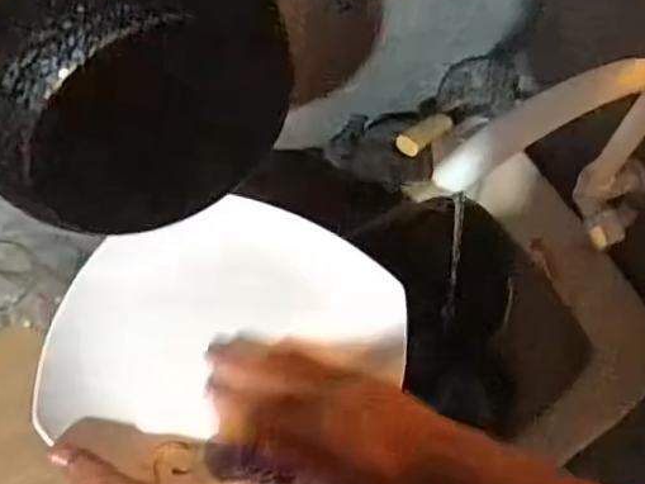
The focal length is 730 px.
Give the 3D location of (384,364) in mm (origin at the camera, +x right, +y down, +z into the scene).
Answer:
(54, 101, 596)

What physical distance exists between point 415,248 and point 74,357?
1.239ft

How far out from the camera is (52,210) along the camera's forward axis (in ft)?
1.287

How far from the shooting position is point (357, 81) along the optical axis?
0.772m

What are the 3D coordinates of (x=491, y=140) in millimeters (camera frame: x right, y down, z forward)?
(95, -56, 396)

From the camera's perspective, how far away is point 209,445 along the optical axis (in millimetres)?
551

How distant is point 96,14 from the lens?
1.027 feet

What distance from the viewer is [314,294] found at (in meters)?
0.617

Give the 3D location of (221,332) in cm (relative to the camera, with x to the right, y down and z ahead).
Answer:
(-7.8, 7.4, 59.7)

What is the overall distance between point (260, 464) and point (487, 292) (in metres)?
0.392

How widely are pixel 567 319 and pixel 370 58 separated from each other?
14.21 inches

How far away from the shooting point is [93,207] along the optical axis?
402mm

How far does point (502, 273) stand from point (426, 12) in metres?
0.304

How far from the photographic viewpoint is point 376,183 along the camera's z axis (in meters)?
0.843

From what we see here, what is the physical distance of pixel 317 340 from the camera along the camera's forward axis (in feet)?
1.979

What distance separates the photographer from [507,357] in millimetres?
831

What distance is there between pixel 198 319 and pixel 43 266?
0.737 ft

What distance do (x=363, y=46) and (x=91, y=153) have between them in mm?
381
